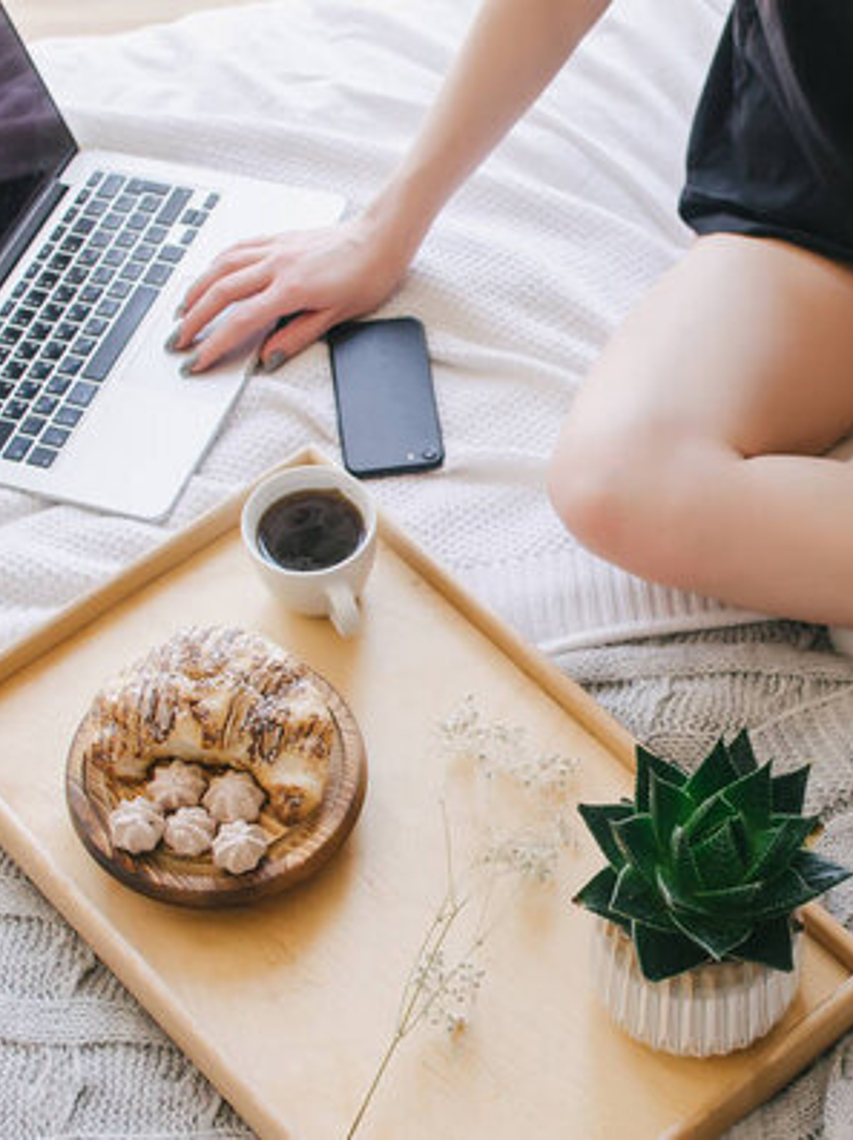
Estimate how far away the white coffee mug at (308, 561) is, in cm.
96.9
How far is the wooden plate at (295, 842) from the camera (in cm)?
86.2
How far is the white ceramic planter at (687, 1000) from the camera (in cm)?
79.2
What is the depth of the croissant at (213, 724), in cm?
86.3
